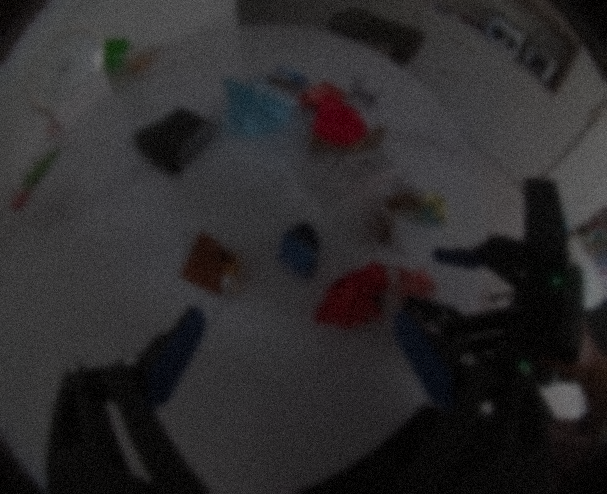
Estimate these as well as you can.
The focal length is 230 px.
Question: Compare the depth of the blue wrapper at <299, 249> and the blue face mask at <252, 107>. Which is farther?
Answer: blue face mask

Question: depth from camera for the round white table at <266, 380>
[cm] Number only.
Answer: 19.0

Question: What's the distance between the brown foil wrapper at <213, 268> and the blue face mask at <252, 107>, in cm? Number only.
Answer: 20.2

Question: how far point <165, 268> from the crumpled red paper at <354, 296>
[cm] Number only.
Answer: 19.3

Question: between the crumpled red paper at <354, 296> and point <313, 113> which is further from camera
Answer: point <313, 113>

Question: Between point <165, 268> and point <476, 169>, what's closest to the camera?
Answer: point <165, 268>

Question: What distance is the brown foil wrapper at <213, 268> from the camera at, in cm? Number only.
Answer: 21.5

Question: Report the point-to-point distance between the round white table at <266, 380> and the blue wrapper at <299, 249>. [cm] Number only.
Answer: 12.6

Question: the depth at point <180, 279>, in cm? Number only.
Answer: 21.9

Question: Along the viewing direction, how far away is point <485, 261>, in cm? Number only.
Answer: 16.8

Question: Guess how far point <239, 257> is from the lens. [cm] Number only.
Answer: 23.1

